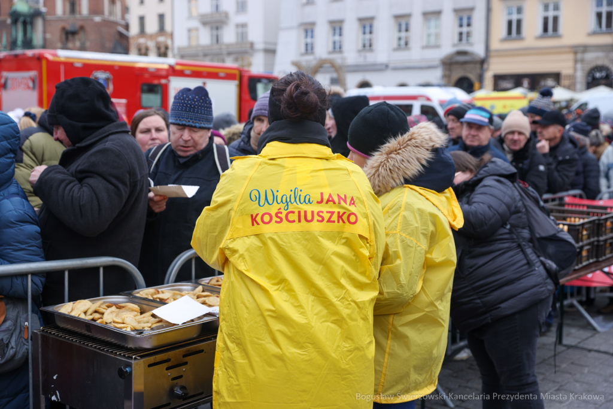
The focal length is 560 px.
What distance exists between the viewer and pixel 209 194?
12.5 ft

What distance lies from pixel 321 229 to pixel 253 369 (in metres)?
0.57

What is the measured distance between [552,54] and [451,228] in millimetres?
33988

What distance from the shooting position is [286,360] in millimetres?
2037

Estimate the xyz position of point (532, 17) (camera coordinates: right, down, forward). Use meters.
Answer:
(13.37, -11.09, 33.03)

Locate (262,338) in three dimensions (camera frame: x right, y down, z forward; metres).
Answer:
(-0.16, 0.49, 2.05)

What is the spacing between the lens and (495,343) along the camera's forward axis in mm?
3359

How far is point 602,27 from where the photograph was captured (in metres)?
31.5

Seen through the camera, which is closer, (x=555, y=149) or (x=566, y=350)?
(x=566, y=350)

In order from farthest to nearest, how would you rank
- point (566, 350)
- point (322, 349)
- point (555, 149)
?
point (555, 149), point (566, 350), point (322, 349)

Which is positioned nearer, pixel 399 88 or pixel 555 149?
pixel 555 149

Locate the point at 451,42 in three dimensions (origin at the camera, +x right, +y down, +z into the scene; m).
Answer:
(8.93, -10.02, 34.47)

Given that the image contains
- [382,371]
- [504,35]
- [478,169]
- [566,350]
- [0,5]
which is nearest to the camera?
[382,371]

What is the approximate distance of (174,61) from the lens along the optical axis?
1573cm

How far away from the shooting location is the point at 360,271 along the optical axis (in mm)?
2172

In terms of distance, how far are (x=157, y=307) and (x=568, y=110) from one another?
2187 centimetres

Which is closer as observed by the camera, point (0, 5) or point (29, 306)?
point (29, 306)

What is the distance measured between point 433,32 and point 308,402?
36.2m

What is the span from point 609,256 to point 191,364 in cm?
456

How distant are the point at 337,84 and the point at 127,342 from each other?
118 feet

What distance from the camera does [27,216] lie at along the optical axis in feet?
9.00

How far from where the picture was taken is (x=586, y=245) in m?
5.09

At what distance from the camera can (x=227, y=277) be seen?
2166mm
